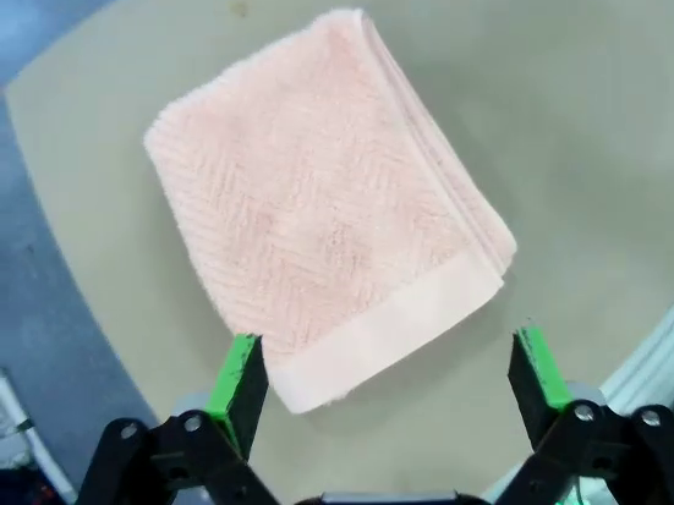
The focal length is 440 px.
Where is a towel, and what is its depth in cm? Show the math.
Pixel: (325, 193)
Edge pixels: (202, 284), (441, 132)
Size in the image = sqrt((441 - 202)**2 + (284 - 132)**2) = 283 px
Actual size ~ 20.8 cm
Depth = focal length * actual size / size in the image = 440 * 20.8 / 283 = 32.3 cm
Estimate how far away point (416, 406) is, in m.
0.350
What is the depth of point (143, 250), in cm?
33.2
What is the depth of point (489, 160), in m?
0.397
